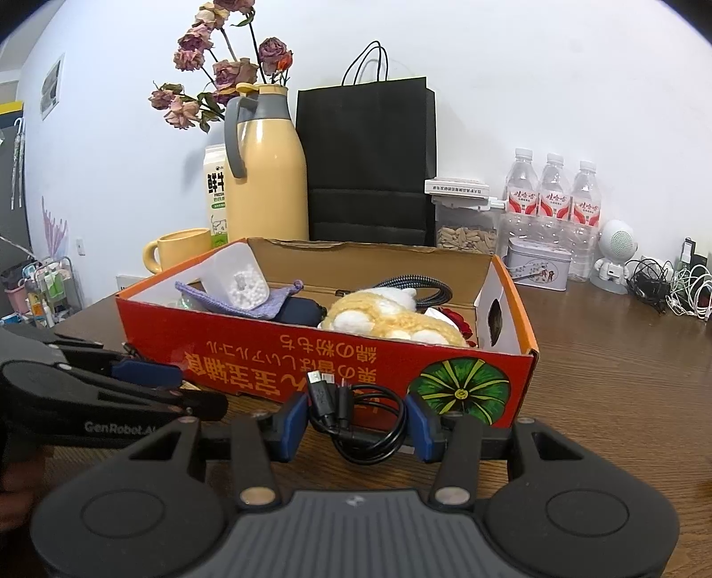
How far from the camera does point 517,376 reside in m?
0.162

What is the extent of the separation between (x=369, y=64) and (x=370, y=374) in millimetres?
647

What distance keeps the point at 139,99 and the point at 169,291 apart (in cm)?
98.9

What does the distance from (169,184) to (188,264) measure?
0.721 meters

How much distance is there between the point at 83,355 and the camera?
0.503 feet

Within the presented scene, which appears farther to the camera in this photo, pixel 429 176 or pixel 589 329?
pixel 429 176

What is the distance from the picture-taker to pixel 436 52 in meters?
0.470

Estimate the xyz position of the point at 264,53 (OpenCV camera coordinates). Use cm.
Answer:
(-15.4, -45.1, 40.5)

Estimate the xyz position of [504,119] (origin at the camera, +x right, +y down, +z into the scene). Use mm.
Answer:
(276, -377, 488)

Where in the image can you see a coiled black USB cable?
(356, 411)

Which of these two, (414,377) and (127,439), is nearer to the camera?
(127,439)

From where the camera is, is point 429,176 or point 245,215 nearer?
point 245,215

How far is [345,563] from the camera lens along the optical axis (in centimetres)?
4.0

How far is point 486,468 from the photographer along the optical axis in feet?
0.565

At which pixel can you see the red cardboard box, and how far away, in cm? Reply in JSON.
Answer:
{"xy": [312, 360], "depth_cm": 19.5}

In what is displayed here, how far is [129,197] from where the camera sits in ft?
2.997

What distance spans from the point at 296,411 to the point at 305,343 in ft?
0.270

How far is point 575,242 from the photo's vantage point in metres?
0.486

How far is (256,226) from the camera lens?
18.60 inches
